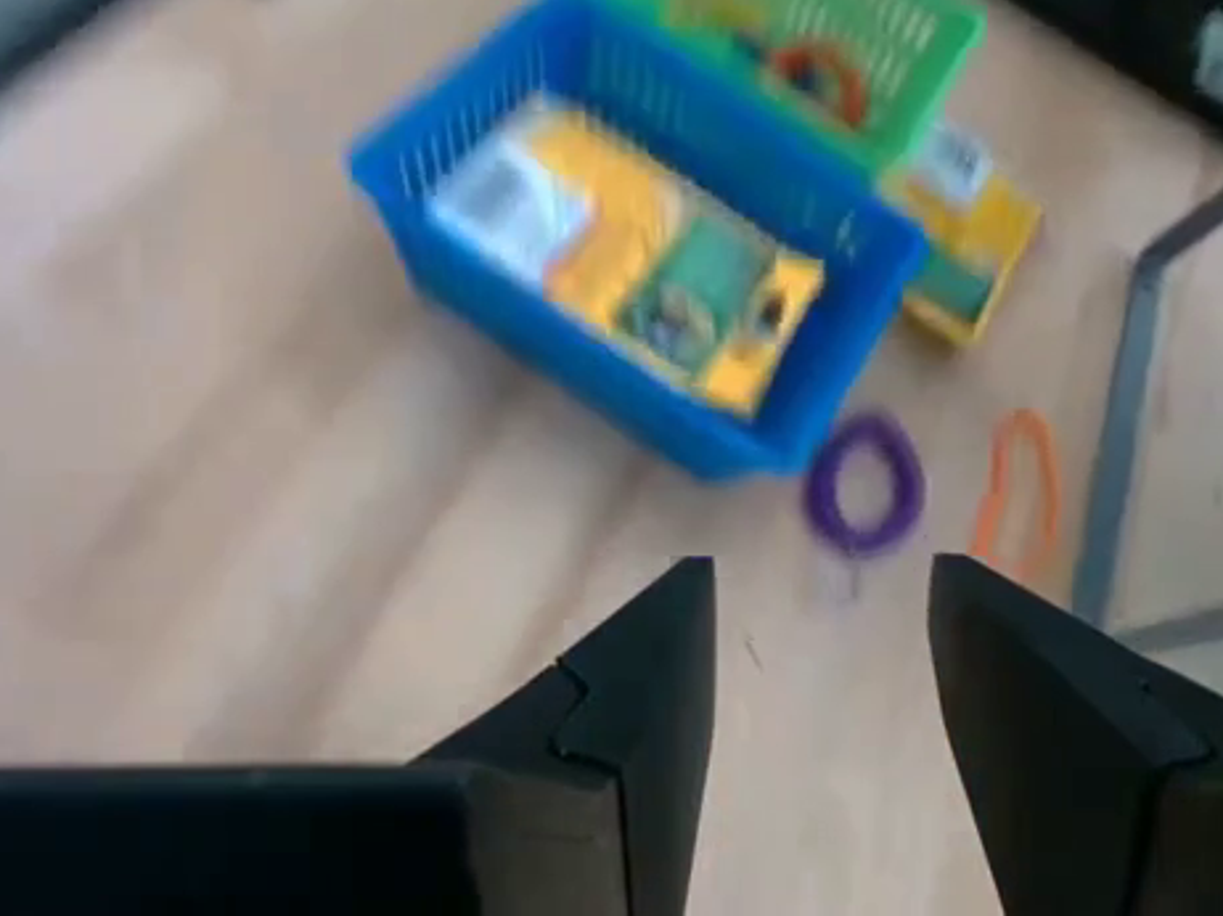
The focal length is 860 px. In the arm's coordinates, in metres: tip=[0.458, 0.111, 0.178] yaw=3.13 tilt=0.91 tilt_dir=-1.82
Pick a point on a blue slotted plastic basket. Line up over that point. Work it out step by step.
Blue slotted plastic basket: pixel (570, 51)
Where the gripper would land: (602, 779)
Gap right in the image ≈ -0.041 m
Gap up in the image ≈ 0.226 m
Image right, in the arm's axes = (cos(yaw), sin(yaw)) = (cos(3.13), sin(3.13)) = (-1.000, 0.012)
Image up, in the arm's axes = (-sin(yaw), cos(yaw)) = (-0.012, -1.000)
Move = gap right × image right + gap up × image up = -0.041 × (-1.000, 0.012) + 0.226 × (-0.012, -1.000) = (0.038, -0.226) m
New position = tip + move = (0.458, 0.111) + (0.038, -0.226) = (0.496, -0.115) m
Length of the move = √(0.038² + (-0.226)²) = 0.229 m
Already lined up (within 0.02 m)? 0.229 ≥ 0.02, so no
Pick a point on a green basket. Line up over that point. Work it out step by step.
Green basket: pixel (888, 11)
Where the gripper would land: (602, 779)
Gap right in the image ≈ 0.087 m
Gap up in the image ≈ 0.302 m
Image right, in the arm's axes = (cos(yaw), sin(yaw)) = (cos(3.13), sin(3.13)) = (-1.000, 0.012)
Image up, in the arm's axes = (-sin(yaw), cos(yaw)) = (-0.012, -1.000)
Move = gap right × image right + gap up × image up = 0.087 × (-1.000, 0.012) + 0.302 × (-0.012, -1.000) = (-0.091, -0.301) m
New position = tip + move = (0.458, 0.111) + (-0.091, -0.301) = (0.367, -0.190) m
Length of the move = √((-0.091)² + (-0.301)²) = 0.314 m
Already lined up (within 0.02 m)? 0.314 ≥ 0.02, so no
